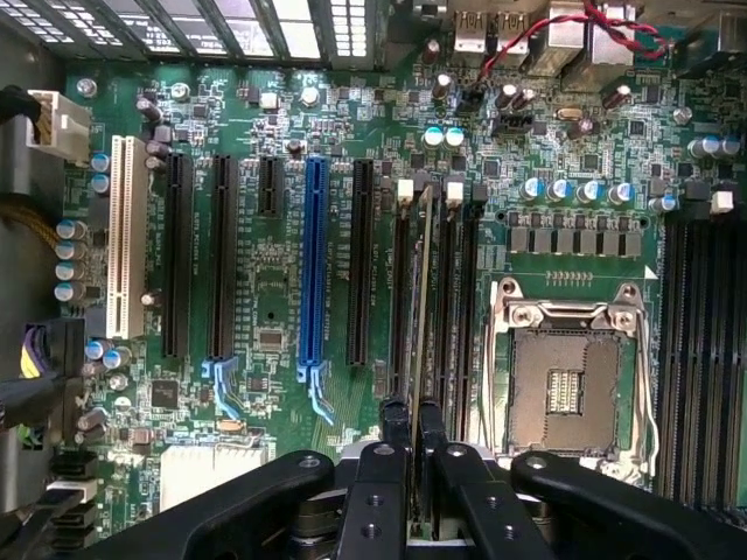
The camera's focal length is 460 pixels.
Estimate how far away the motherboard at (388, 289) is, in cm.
20.7
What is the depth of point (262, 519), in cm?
8.9
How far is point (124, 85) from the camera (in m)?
0.20
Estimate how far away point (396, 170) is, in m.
0.21
